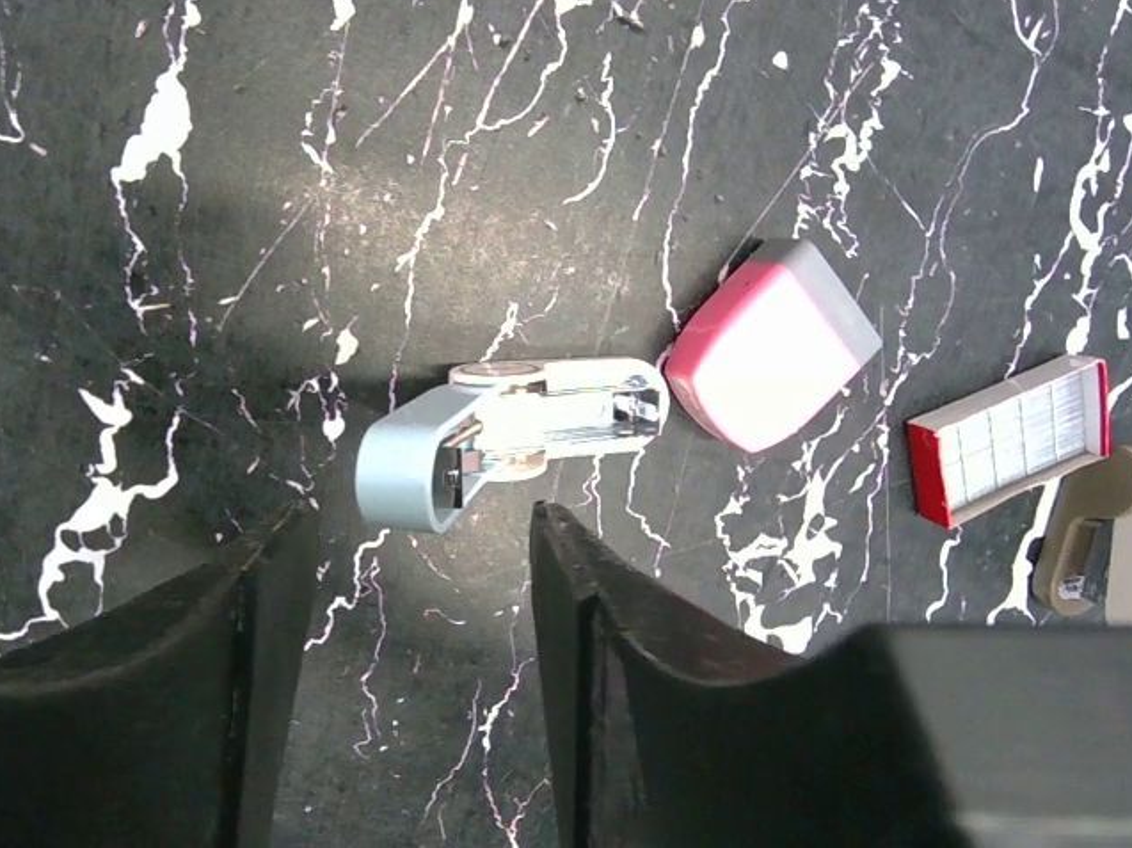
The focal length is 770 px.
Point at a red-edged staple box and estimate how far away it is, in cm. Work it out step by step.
Position in the image: (1020, 431)
Edges: (914, 480), (1106, 400)
Span in the image = √((1106 − 914)² + (480 − 400)²) = 208 px
Real span ≈ 7.2 cm
Depth = focal length × real span ÷ span in the image = 770 × 7.2 ÷ 208 = 26.7 cm
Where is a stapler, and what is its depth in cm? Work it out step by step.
Position in the image: (518, 413)
Edges: (477, 363), (526, 479)
Span in the image = √((526 − 477)² + (479 − 363)²) = 126 px
Real span ≈ 3.4 cm
Depth = focal length × real span ÷ span in the image = 770 × 3.4 ÷ 126 = 20.8 cm
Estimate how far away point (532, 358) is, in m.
0.219
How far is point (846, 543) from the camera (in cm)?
26.1
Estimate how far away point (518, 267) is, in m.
0.212
